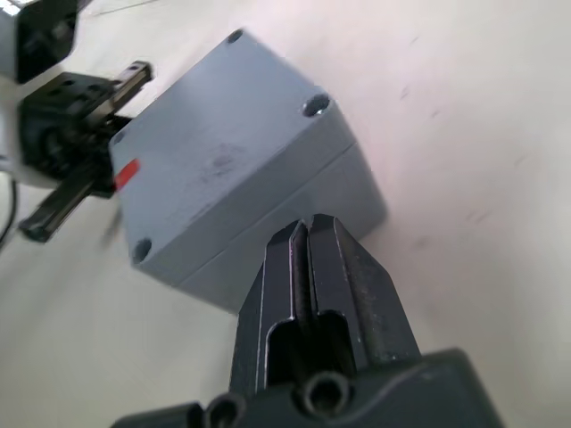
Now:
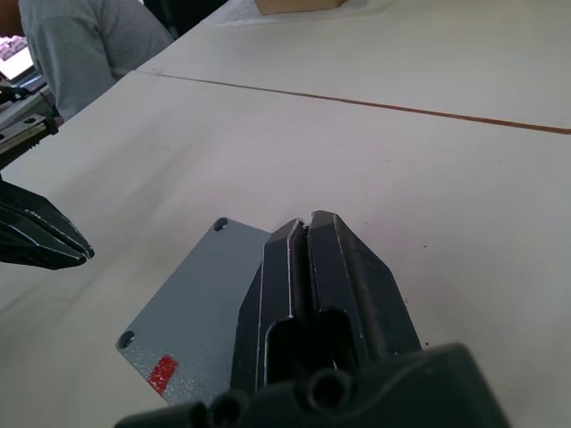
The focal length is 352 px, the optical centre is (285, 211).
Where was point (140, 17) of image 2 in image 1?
out of view
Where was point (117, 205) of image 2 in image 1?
hidden
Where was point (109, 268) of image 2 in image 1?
hidden
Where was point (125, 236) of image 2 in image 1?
hidden
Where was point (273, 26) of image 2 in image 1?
out of view
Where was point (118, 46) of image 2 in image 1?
out of view
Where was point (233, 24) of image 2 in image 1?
out of view
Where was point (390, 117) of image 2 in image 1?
out of view
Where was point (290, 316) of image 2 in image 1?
on the gripper
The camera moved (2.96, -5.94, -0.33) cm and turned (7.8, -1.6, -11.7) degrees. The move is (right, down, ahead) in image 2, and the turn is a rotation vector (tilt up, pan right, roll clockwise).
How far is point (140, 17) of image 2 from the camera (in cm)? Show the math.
Same point in image 1: out of view, so can't triangulate
Estimated depth ≈ 91.9 cm
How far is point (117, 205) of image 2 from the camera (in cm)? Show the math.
Same point in image 1: hidden, so can't triangulate
Estimated depth ≈ 27.9 cm
